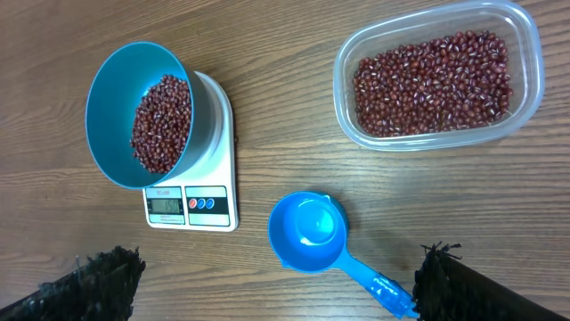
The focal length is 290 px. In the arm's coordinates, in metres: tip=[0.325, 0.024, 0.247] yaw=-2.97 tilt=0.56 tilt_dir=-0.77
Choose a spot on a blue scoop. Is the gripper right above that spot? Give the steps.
Blue scoop: at (307, 226)
Spot straight below the gripper: (359, 192)
Offset right in the image: about -0.060 m
Offset up in the image: about -0.043 m
Image right, in the arm's axes = (cos(yaw), sin(yaw)) = (cos(-2.97), sin(-2.97)) = (-0.985, -0.171)
Image up, in the arm's axes = (-sin(yaw), cos(yaw)) = (0.171, -0.985)
Move = offset right * image right + offset up * image up = -0.060 * (-0.985, -0.171) + (-0.043) * (0.171, -0.985) = (0.052, 0.053) m
Goal = tip + move = (0.325, 0.024) + (0.052, 0.053) = (0.377, 0.077) m
Distance to move = sqrt(0.052^2 + 0.053^2) = 0.074 m
Lined up (within 0.02 m)? 0.074 >= 0.02, so no
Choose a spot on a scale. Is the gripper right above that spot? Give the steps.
Scale: at (191, 201)
Spot straight below the gripper: (359, 192)
Offset right in the image: about -0.225 m
Offset up in the image: about -0.021 m
Image right, in the arm's axes = (cos(yaw), sin(yaw)) = (cos(-2.97), sin(-2.97)) = (-0.985, -0.171)
Image up, in the arm's axes = (-sin(yaw), cos(yaw)) = (0.171, -0.985)
Move = offset right * image right + offset up * image up = -0.225 * (-0.985, -0.171) + (-0.021) * (0.171, -0.985) = (0.218, 0.059) m
Goal = tip + move = (0.325, 0.024) + (0.218, 0.059) = (0.543, 0.083) m
Distance to move = sqrt(0.218^2 + 0.059^2) = 0.226 m
Lined up (within 0.02 m)? 0.226 >= 0.02, so no
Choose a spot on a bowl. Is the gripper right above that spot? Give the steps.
Bowl: at (497, 16)
Spot straight below the gripper: (359, 192)
Offset right in the image: about 0.116 m
Offset up in the image: about 0.155 m
Image right, in the arm's axes = (cos(yaw), sin(yaw)) = (cos(-2.97), sin(-2.97)) = (-0.985, -0.171)
Image up, in the arm's axes = (-sin(yaw), cos(yaw)) = (0.171, -0.985)
Move = offset right * image right + offset up * image up = 0.116 * (-0.985, -0.171) + 0.155 * (0.171, -0.985) = (-0.088, -0.173) m
Goal = tip + move = (0.325, 0.024) + (-0.088, -0.173) = (0.237, -0.149) m
Distance to move = sqrt((-0.088)^2 + (-0.173)^2) = 0.194 m
Lined up (within 0.02 m)? 0.194 >= 0.02, so no
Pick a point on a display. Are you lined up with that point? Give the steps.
Display: at (163, 205)
Spot straight below the gripper: (359, 192)
Offset right in the image: about -0.274 m
Offset up in the image: about -0.029 m
Image right, in the arm's axes = (cos(yaw), sin(yaw)) = (cos(-2.97), sin(-2.97)) = (-0.985, -0.171)
Image up, in the arm's axes = (-sin(yaw), cos(yaw)) = (0.171, -0.985)
Move = offset right * image right + offset up * image up = -0.274 * (-0.985, -0.171) + (-0.029) * (0.171, -0.985) = (0.265, 0.075) m
Goal = tip + move = (0.325, 0.024) + (0.265, 0.075) = (0.590, 0.099) m
Distance to move = sqrt(0.265^2 + 0.075^2) = 0.275 m
Lined up (within 0.02 m)? 0.275 >= 0.02, so no
